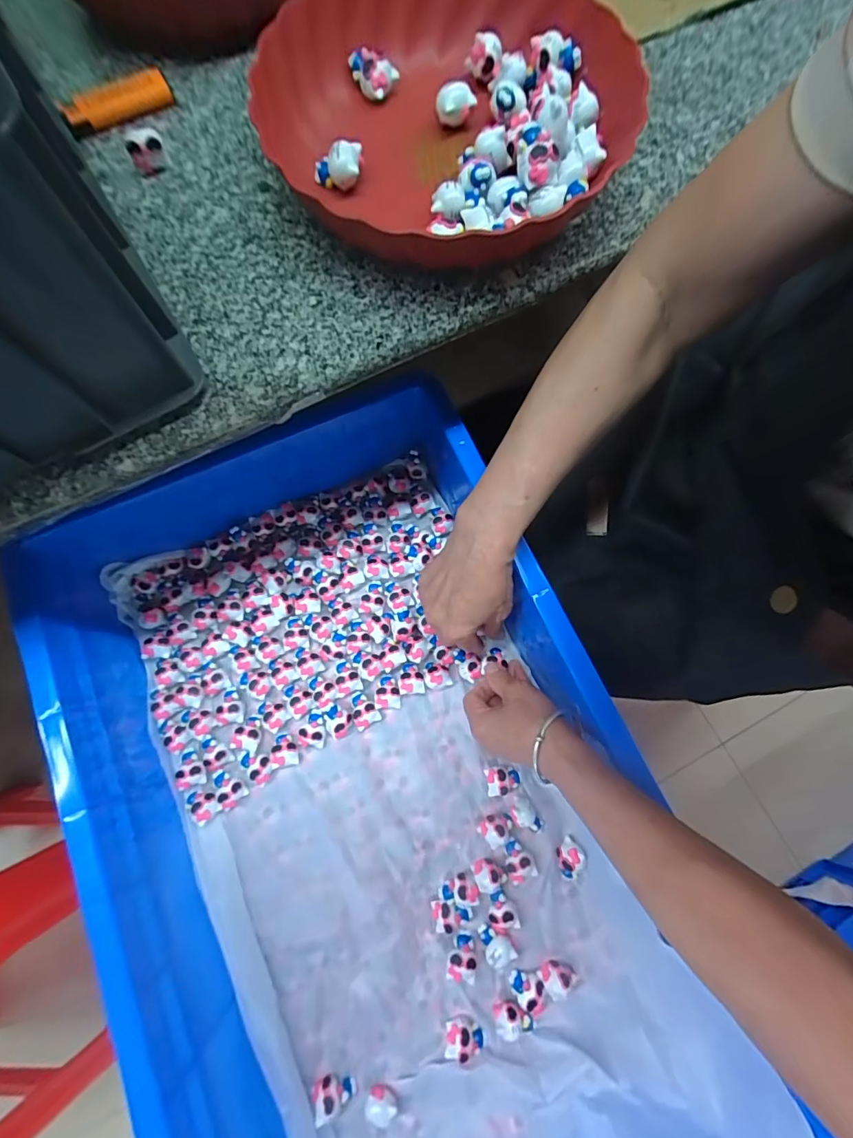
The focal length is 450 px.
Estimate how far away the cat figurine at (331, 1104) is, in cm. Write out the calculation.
Edge pixels: (354, 1081), (316, 1126)
True size ≈ 4.9 cm
Apparent size = √((354 − 316)² + (1126 − 1081)²) = 59 px
Distance from the camera = focal length × true size ÷ apparent size = 450 × 4.9 ÷ 59 = 37.4 cm
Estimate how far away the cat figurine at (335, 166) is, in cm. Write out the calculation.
Edge pixels: (342, 139), (342, 192)
True size ≈ 3.5 cm
Apparent size = 192 − 139 = 53 px
Distance from the camera = focal length × true size ÷ apparent size = 450 × 3.5 ÷ 53 = 29.7 cm
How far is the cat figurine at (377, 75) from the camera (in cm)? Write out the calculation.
Edge pixels: (351, 52), (390, 93)
True size ≈ 4.0 cm
Apparent size = √((390 − 351)² + (93 − 52)²) = 57 px
Distance from the camera = focal length × true size ÷ apparent size = 450 × 4.0 ÷ 57 = 31.6 cm
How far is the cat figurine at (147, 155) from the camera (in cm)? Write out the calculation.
Edge pixels: (144, 127), (144, 177)
True size ≈ 3.5 cm
Apparent size = 177 − 127 = 50 px
Distance from the camera = focal length × true size ÷ apparent size = 450 × 3.5 ÷ 50 = 31.5 cm
